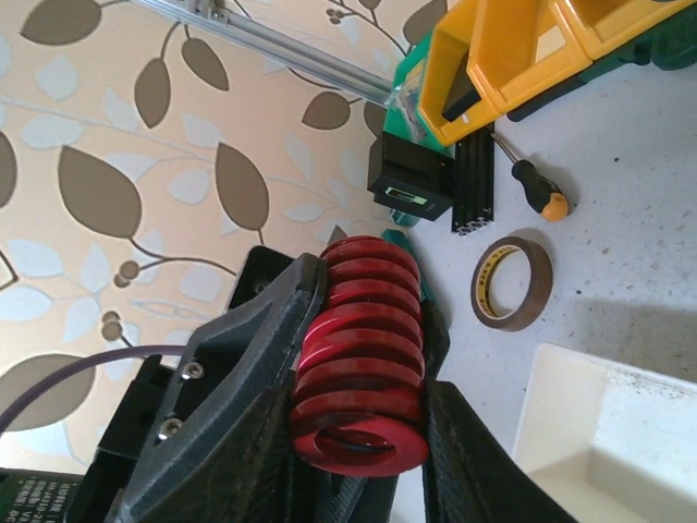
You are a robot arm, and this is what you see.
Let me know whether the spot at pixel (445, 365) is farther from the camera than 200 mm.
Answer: Yes.
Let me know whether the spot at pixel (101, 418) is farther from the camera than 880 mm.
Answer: No.
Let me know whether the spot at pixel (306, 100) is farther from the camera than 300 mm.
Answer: Yes.
